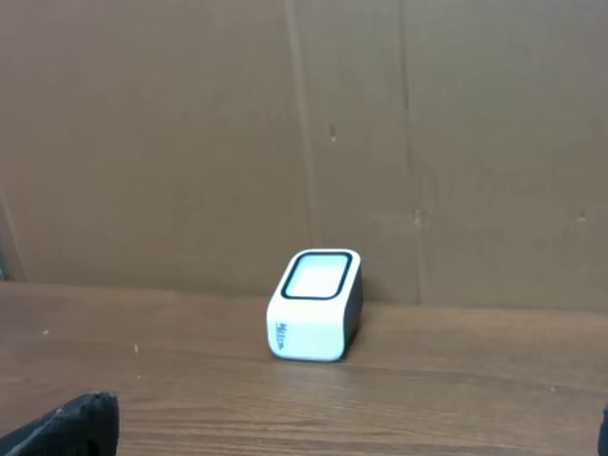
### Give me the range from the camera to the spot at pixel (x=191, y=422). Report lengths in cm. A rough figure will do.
About 48 centimetres.

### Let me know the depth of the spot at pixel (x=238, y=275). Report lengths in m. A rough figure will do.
About 0.78 metres.

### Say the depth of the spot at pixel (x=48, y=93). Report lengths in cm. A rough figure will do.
About 86 centimetres.

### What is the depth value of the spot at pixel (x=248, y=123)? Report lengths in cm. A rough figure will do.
About 70 centimetres.

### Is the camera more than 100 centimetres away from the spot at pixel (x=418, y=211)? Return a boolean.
False

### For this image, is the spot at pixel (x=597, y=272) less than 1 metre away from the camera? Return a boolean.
True

